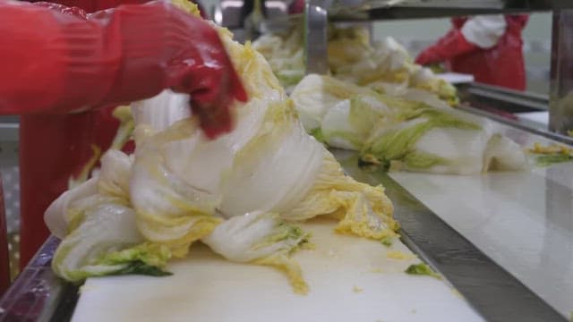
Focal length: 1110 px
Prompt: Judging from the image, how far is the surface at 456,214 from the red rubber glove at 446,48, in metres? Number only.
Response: 2.255

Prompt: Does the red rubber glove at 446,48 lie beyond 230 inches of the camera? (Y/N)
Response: N

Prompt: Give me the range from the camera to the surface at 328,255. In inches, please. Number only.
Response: 74.4

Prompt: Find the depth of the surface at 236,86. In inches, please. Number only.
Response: 64.8

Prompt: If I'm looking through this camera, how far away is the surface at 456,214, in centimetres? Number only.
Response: 209.9

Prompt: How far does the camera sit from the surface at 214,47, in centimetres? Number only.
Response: 163.5

